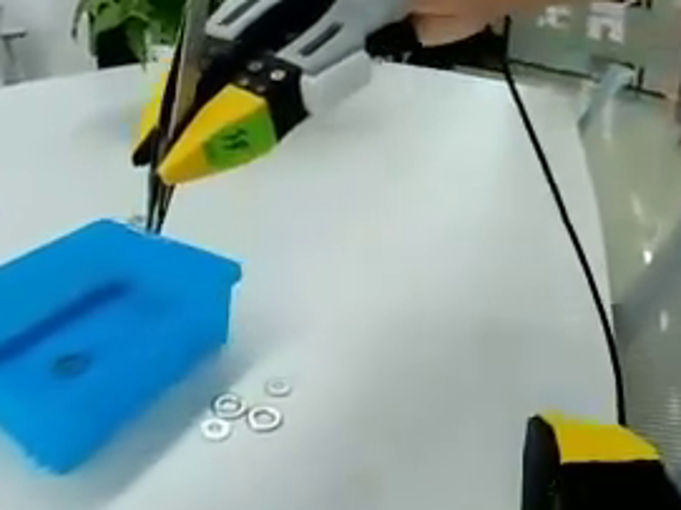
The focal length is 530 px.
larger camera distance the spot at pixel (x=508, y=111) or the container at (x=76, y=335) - the spot at pixel (x=508, y=111)
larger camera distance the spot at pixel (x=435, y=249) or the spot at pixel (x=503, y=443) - the spot at pixel (x=435, y=249)
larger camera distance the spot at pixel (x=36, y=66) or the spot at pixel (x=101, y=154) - the spot at pixel (x=36, y=66)
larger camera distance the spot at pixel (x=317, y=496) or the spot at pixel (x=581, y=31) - the spot at pixel (x=581, y=31)
